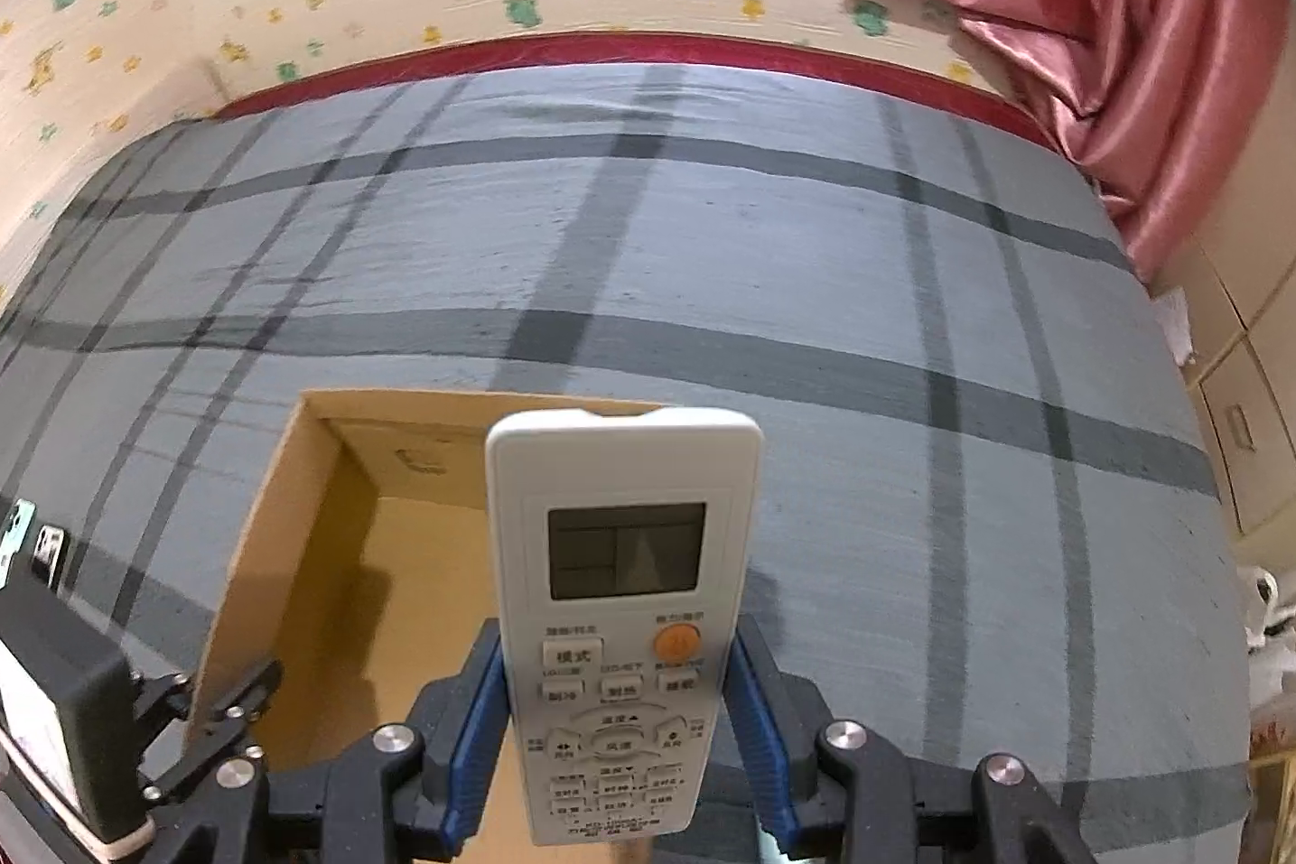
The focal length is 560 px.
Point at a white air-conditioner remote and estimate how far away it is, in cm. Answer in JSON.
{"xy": [617, 519], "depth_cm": 9.5}
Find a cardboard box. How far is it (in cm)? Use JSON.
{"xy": [360, 577], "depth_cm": 33.3}
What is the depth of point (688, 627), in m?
0.105
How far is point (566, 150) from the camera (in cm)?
54.1
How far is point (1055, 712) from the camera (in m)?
0.252
